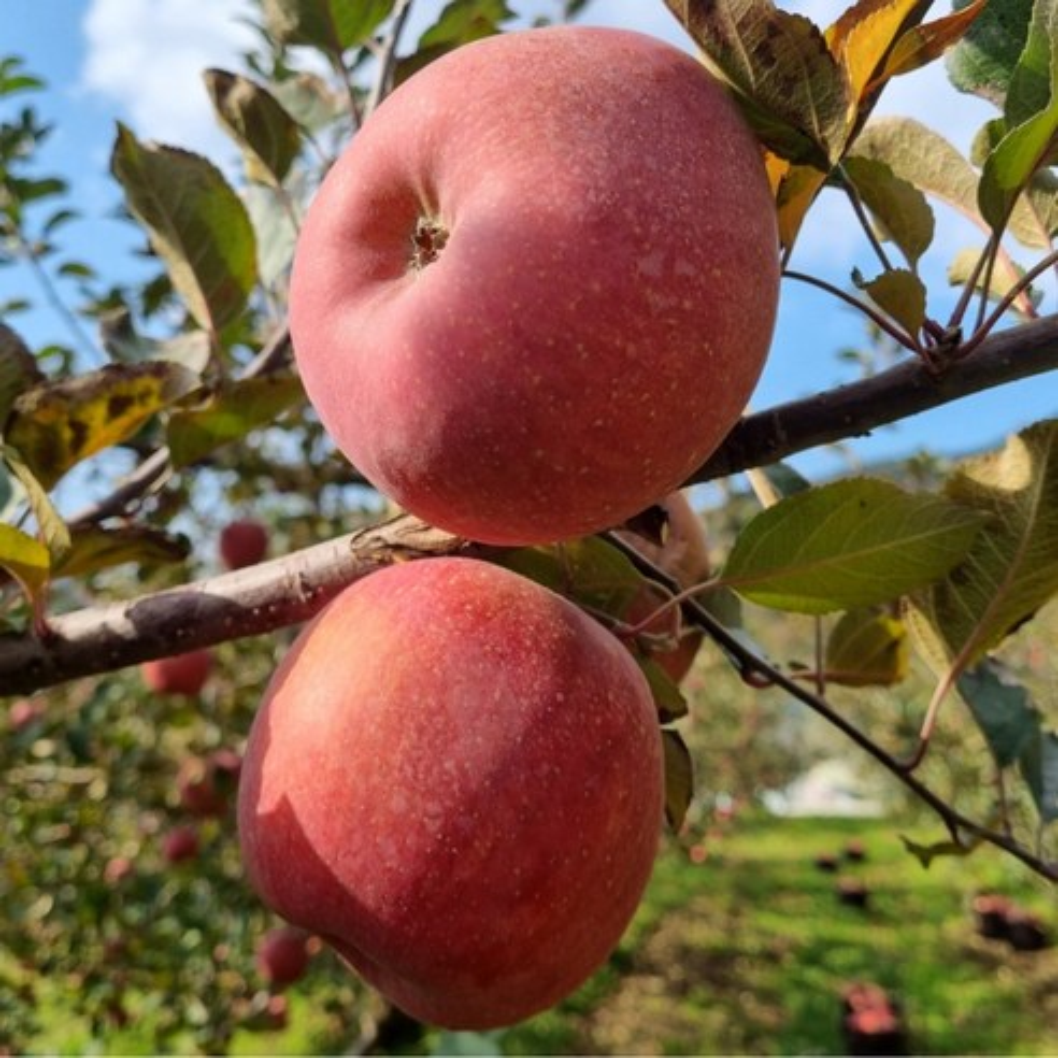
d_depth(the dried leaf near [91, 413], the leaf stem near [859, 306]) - 7.2cm
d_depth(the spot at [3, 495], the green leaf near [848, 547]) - 9.9cm
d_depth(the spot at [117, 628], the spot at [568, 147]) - 8.5cm
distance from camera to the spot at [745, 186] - 32.2cm
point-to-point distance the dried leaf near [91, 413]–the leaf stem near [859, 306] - 18.6cm
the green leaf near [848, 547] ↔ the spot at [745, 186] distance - 9.4cm
